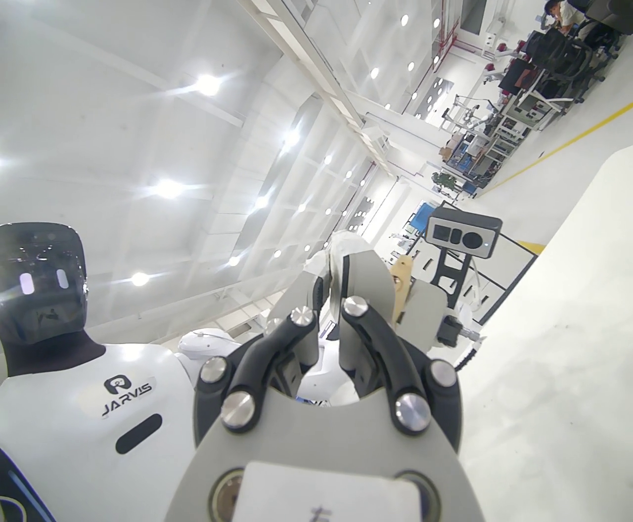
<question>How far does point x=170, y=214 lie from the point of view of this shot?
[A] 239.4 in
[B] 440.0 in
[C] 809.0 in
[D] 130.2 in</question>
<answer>D</answer>
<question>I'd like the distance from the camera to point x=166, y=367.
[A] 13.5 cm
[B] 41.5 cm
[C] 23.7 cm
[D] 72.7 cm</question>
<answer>B</answer>
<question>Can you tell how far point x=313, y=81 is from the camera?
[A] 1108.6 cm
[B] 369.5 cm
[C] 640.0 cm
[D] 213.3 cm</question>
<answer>B</answer>
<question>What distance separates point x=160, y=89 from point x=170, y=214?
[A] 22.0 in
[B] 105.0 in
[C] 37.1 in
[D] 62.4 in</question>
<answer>D</answer>
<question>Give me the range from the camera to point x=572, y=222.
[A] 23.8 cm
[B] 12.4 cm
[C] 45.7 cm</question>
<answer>C</answer>
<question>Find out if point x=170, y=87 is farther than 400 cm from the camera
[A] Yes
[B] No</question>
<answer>B</answer>
